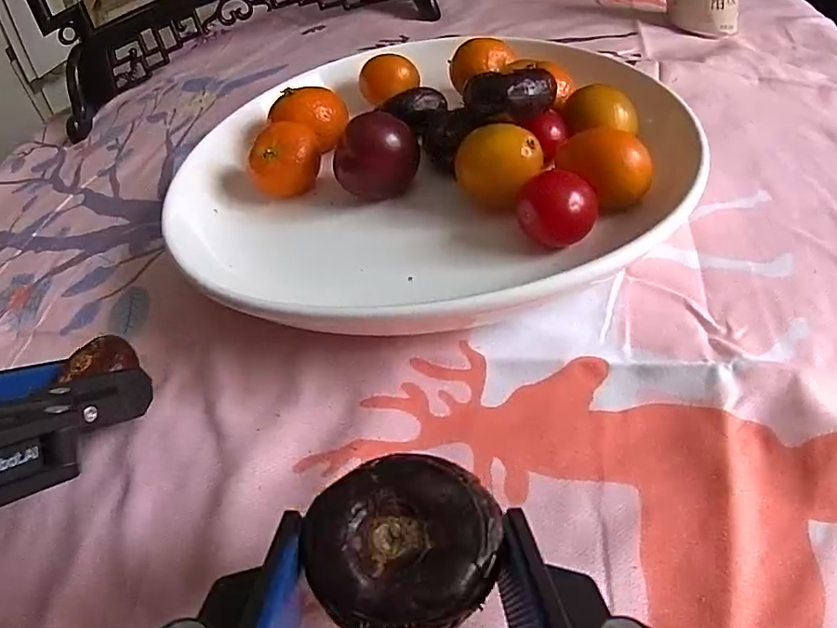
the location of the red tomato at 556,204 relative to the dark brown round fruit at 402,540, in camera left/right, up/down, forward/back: 0.056 meters right, 0.095 meters up and 0.094 meters forward
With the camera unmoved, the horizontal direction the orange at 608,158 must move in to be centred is left.
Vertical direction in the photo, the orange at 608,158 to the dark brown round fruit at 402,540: down.
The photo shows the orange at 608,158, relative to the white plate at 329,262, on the right.
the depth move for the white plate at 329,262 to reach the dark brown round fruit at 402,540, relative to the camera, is closer
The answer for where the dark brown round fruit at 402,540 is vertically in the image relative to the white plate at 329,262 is down.
